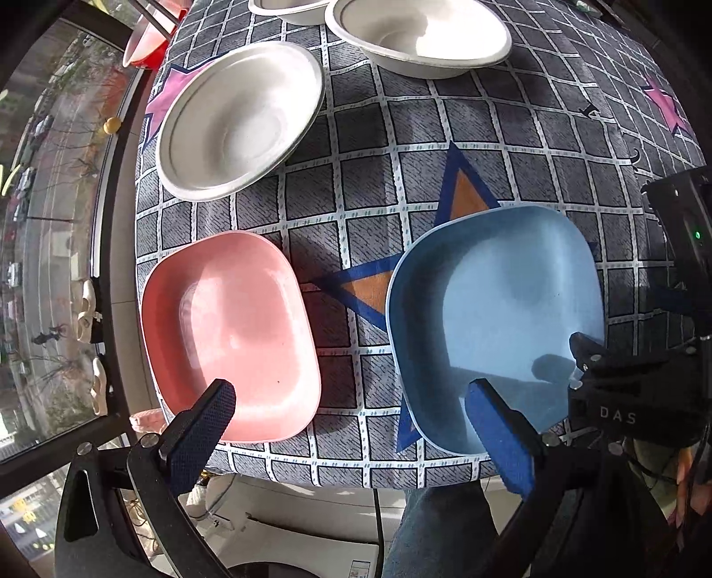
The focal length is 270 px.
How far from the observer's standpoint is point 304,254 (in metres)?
0.198

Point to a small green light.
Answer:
[697, 234]

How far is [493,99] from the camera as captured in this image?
16.5 centimetres

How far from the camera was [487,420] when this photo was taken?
0.083 metres

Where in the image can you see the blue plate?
[494,320]

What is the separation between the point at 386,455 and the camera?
19.6cm

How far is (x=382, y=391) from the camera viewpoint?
196 millimetres

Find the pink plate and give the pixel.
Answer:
[227,334]

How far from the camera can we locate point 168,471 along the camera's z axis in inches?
2.16

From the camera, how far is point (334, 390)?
0.202 meters

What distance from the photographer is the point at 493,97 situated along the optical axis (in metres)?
0.165
